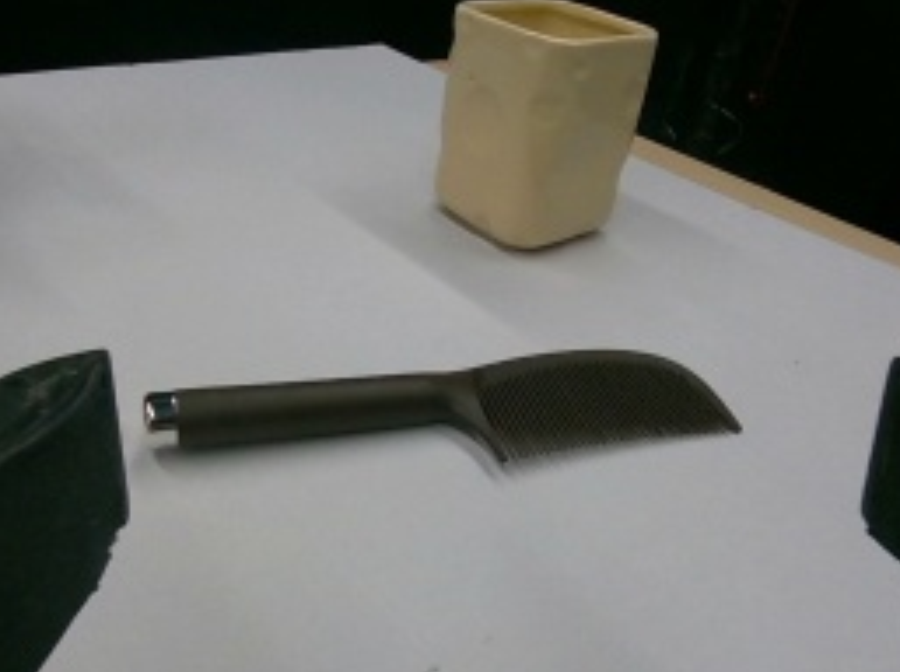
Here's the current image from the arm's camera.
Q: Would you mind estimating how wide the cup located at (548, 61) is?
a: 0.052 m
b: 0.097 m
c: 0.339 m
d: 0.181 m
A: b
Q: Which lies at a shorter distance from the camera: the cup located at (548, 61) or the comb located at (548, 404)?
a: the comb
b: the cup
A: a
